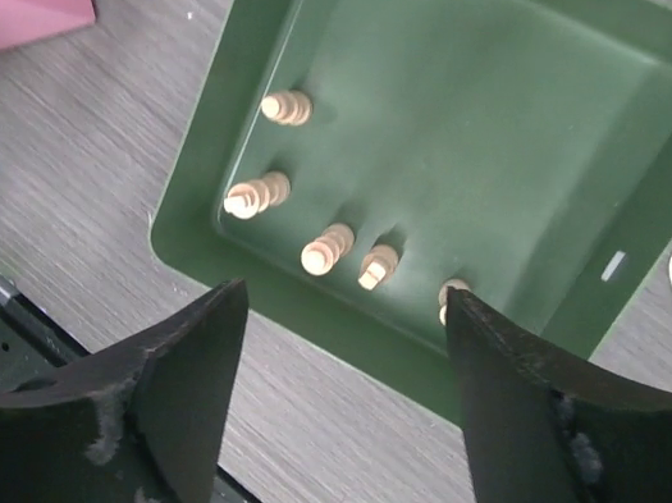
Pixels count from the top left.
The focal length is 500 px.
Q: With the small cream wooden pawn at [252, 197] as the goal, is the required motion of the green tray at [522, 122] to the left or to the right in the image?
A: left
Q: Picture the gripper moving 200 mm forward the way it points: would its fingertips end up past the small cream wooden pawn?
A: yes
